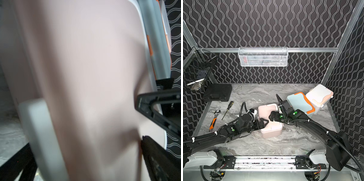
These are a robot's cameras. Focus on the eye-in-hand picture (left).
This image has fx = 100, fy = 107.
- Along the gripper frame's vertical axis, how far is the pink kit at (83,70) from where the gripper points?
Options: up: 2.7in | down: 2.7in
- up: 2.7in
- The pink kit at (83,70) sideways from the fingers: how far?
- left: 0.2in
